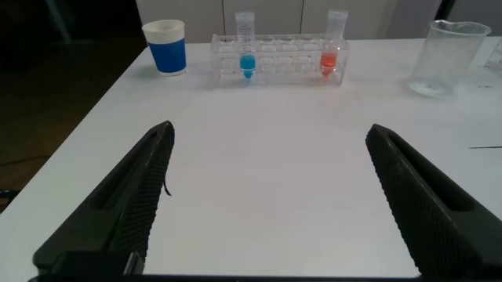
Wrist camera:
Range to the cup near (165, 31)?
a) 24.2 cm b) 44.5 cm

b)

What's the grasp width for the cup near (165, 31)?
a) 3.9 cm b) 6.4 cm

b)

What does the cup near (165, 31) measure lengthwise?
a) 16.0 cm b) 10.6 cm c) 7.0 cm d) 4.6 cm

b)

